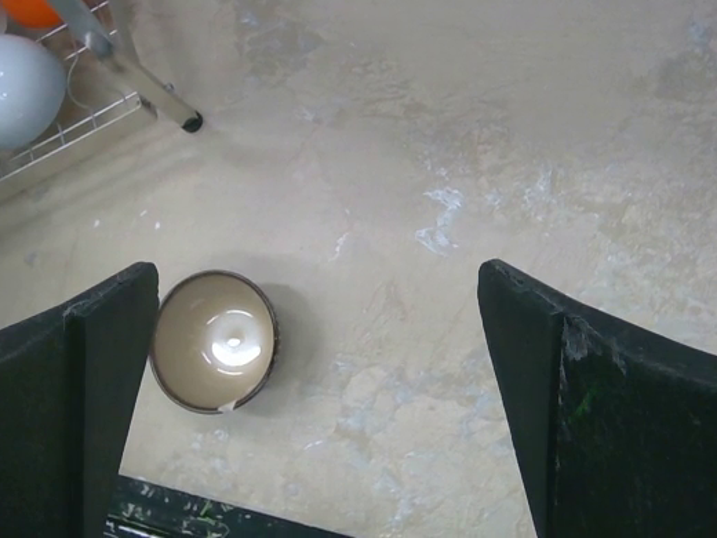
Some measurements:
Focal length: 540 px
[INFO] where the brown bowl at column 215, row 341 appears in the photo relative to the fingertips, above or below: Below.
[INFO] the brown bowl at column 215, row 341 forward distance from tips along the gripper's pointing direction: 0.138 m.
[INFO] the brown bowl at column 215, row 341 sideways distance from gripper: Left by 0.094 m.
